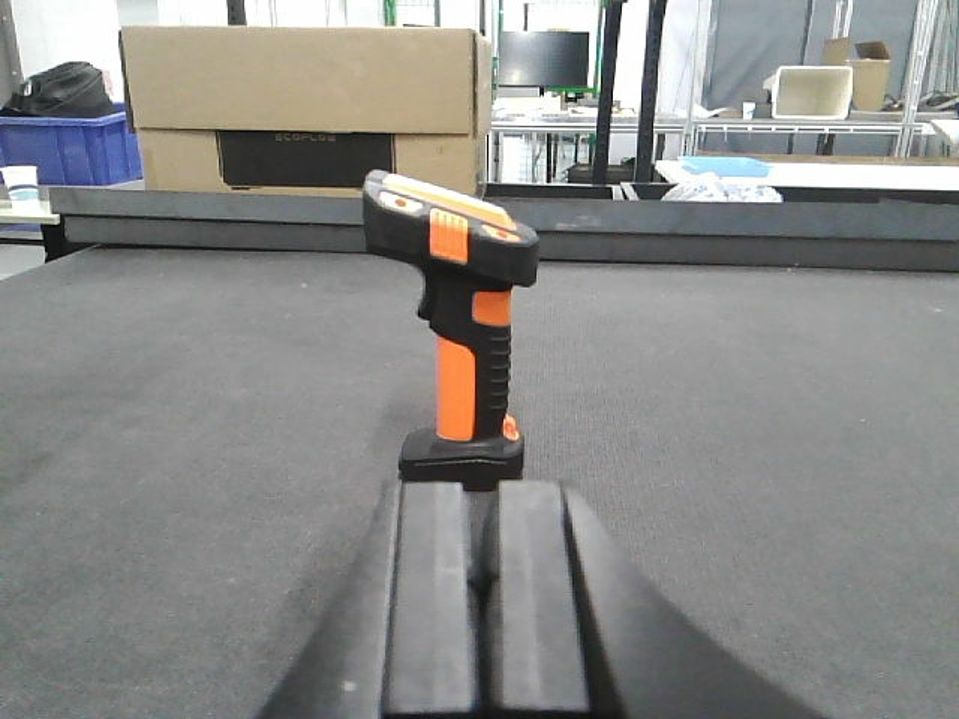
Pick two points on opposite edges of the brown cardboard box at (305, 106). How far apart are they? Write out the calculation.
Actual span ≈ 21.8 cm
Opposite edges: (305, 194), (306, 29)
Span in pixels = √((306 - 305)² + (194 - 29)²) = 165 px
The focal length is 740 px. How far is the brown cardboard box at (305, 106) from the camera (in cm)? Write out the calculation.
Depth = focal length × actual span / span in pixels = 740 × 21.8 / 165 = 97.8 cm
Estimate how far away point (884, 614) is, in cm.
35.0
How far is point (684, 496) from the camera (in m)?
0.448
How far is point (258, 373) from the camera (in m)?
0.632
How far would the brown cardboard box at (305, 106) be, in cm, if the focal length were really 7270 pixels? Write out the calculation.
Depth = focal length × actual span / span in pixels = 7270 × 21.8 / 165 = 960.5 cm
